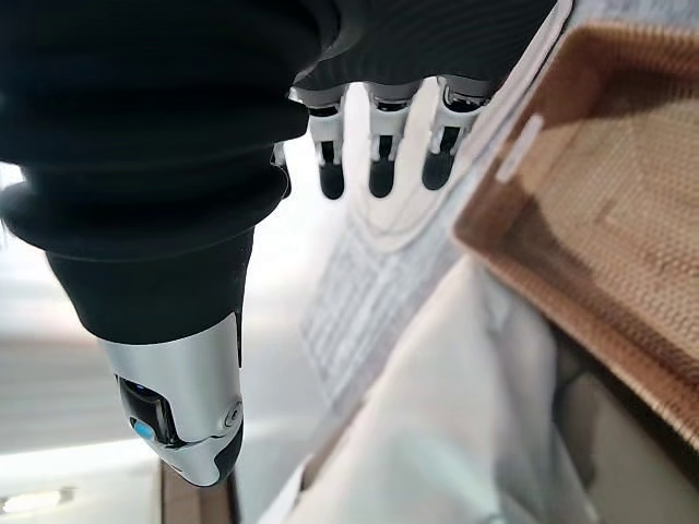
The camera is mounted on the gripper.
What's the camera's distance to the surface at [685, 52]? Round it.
Its depth is about 13 inches.
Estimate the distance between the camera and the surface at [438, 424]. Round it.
Roughly 13 inches.
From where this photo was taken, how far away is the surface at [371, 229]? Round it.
Approximately 41 inches.
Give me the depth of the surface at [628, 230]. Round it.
Maybe 16 inches.
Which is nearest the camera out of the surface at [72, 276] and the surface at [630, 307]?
the surface at [72, 276]
